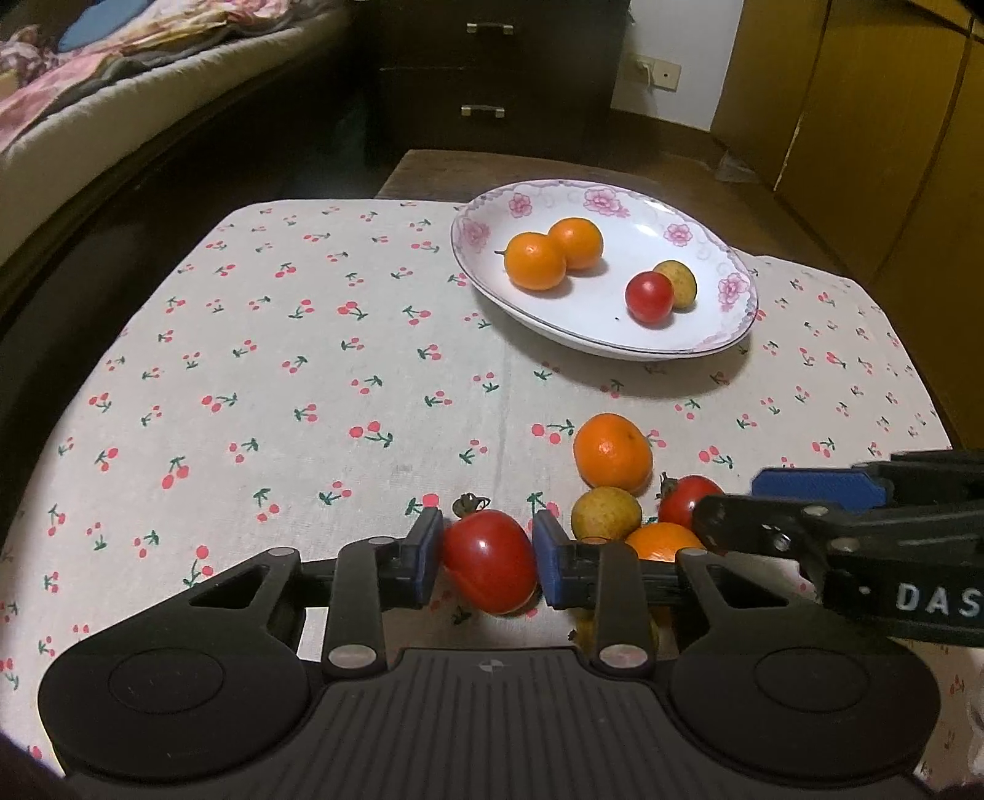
(1) Can you tell me which is farther away, the cherry-print cloth or the orange at (613, 454)?
Solution: The farther one is the cherry-print cloth.
(2) Grasp planning: width of the red tomato at (486, 554)? Report lengths in cm.
Solution: I'd say 2.7 cm.
